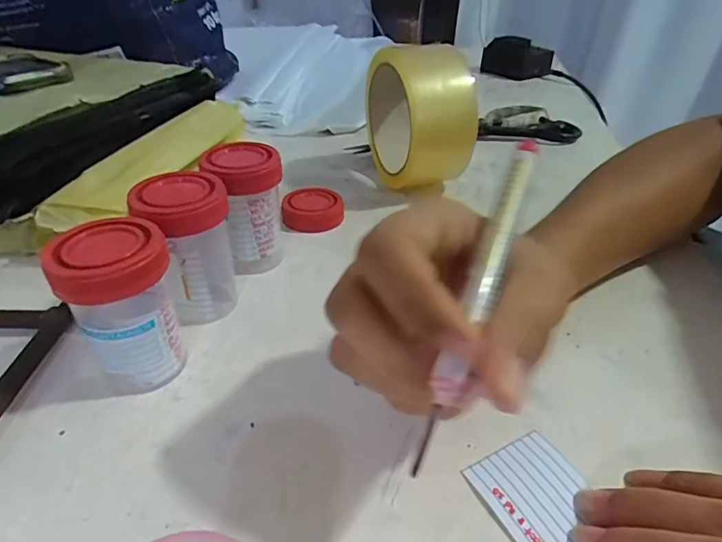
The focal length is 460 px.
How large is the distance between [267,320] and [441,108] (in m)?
0.194

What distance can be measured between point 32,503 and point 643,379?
0.837ft

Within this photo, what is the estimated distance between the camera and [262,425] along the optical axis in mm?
192

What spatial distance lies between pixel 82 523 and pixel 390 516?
10.6 centimetres

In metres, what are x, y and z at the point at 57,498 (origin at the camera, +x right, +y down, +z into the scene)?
(-0.109, 0.082, 0.166)

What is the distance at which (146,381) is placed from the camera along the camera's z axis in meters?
0.202

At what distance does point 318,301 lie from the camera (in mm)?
255

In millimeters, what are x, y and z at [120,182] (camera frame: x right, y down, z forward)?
(-156, -57, 301)

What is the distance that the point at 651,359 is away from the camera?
0.224 metres

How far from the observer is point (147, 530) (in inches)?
6.17

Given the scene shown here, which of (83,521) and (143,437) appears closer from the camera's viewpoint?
(83,521)

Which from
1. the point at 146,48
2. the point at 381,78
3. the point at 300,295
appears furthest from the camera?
the point at 146,48

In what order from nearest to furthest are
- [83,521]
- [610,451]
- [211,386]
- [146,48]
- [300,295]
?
[83,521] → [610,451] → [211,386] → [300,295] → [146,48]

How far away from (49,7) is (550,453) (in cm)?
52.9

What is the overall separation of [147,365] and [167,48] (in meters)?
0.399

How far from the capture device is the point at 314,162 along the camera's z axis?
410 millimetres

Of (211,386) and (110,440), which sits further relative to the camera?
(211,386)

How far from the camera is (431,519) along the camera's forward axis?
0.530 ft

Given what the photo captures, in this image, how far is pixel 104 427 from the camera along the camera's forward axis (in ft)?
0.623

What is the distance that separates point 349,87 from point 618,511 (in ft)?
2.720

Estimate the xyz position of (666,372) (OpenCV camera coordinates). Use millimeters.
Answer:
(143, 48, 218)

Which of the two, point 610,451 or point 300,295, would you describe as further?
point 300,295

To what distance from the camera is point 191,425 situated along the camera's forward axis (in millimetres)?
191
